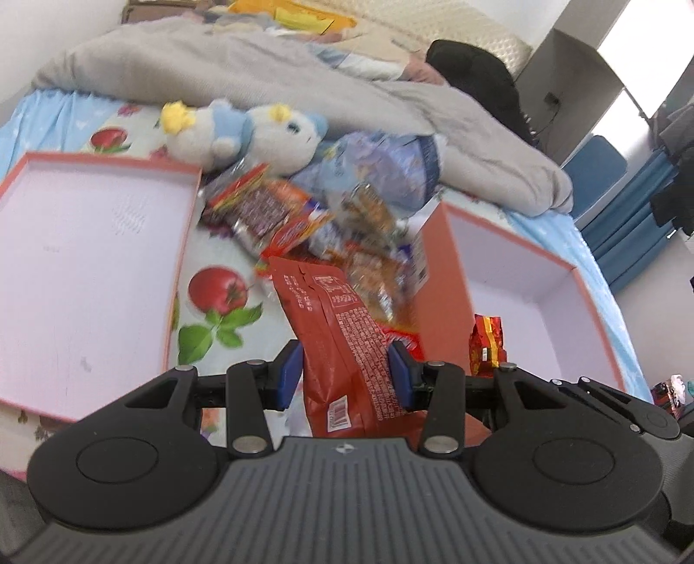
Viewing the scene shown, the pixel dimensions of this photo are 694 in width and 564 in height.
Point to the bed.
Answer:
(208, 278)

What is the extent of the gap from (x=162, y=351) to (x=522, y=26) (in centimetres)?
235.1

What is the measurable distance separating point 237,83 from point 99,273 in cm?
41.8

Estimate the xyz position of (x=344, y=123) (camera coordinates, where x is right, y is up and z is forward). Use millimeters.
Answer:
(-4, 272, 551)

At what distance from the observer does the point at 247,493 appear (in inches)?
1.81

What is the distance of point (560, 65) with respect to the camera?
1482 mm

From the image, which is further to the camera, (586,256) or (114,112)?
(586,256)

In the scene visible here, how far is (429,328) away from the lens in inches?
14.41

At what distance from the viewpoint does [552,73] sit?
154.1cm

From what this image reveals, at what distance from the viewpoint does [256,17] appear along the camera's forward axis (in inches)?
33.41

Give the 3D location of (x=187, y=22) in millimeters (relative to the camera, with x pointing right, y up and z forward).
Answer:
(-464, 726, 643)

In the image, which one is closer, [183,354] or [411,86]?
[183,354]

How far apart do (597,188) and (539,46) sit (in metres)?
0.990

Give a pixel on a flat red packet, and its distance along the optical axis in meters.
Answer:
[342,346], 0.145 meters

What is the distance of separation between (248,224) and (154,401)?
1.051 ft

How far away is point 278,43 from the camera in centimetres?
68.5

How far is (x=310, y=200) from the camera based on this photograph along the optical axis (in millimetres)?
455

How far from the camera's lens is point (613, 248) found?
1.824 metres

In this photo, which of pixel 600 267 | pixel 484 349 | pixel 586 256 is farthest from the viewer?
pixel 600 267
